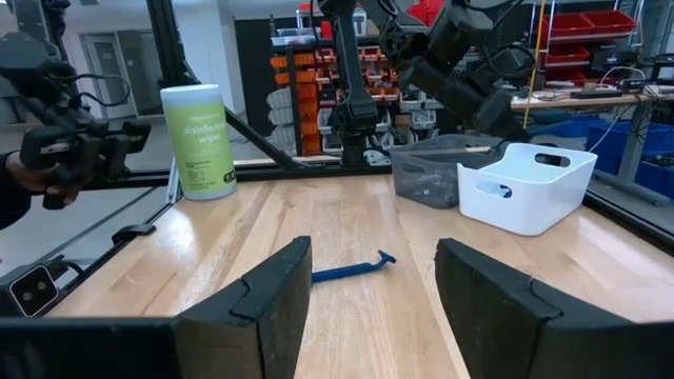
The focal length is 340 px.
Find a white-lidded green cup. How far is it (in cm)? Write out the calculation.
Pixel: (191, 101)
Edge pixels: (189, 86), (211, 198)
Apparent span = √((211 - 189)² + (198 - 86)²) = 114 px
True span ≈ 20.8 cm
Distance from the camera = focal length · true span / apparent span = 340 · 20.8 / 114 = 62.0 cm
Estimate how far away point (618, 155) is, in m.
2.765
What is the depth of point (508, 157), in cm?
62.7
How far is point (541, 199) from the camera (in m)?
0.443
